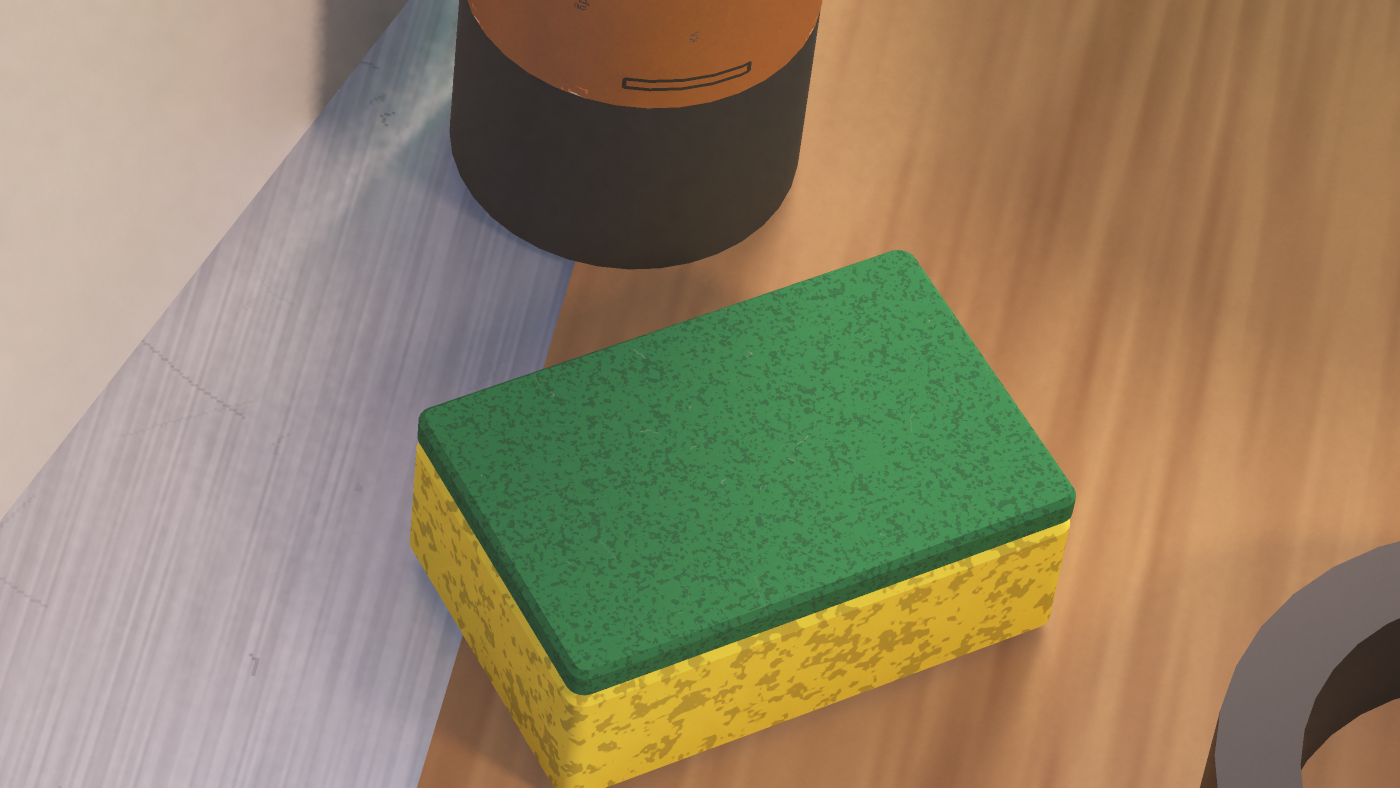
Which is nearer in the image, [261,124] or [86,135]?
[86,135]

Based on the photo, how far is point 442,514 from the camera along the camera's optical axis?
86.8 cm

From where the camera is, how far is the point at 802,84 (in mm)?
924

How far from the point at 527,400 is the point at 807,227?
0.298 feet

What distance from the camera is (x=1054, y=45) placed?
3.193ft

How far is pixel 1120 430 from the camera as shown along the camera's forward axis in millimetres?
918

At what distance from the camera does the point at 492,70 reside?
91.2 cm

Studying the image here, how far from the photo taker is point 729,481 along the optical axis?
861mm

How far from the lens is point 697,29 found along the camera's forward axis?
0.89m

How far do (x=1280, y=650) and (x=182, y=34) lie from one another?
0.20m

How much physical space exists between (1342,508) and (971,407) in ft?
0.24

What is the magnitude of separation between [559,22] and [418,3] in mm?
83

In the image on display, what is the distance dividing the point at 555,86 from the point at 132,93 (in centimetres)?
7.5

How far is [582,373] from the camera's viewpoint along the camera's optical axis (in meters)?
0.87

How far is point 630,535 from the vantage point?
0.85 metres

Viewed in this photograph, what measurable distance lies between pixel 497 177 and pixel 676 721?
0.12 meters

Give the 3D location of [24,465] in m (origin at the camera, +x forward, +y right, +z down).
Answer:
(0.888, -0.108, 0.011)

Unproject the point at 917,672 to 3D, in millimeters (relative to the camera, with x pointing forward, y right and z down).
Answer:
(883, 35, 44)

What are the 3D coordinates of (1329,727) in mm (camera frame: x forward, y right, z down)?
(878, 99, 53)

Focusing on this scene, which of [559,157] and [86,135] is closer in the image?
[86,135]
